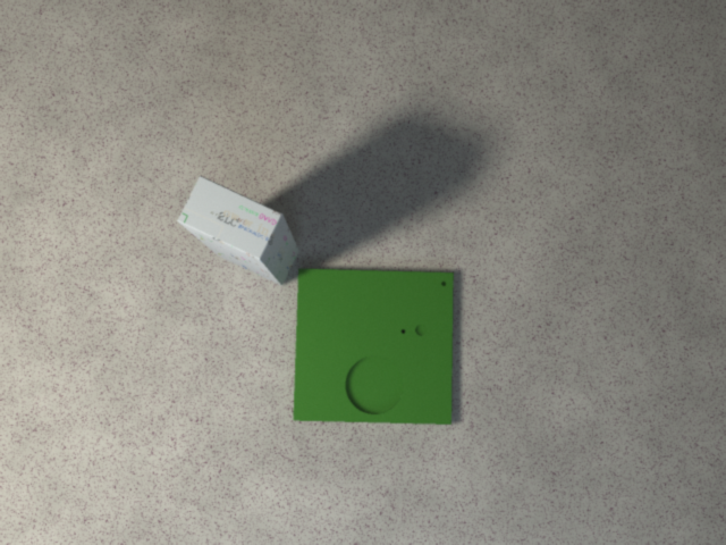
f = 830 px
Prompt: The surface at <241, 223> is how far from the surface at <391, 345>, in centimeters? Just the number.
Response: 24

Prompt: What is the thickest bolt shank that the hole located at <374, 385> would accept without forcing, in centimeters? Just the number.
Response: 5

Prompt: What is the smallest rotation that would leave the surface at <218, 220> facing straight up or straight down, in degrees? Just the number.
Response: 0

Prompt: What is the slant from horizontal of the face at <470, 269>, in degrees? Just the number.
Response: 0

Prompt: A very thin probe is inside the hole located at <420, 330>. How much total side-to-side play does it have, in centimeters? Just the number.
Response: 1

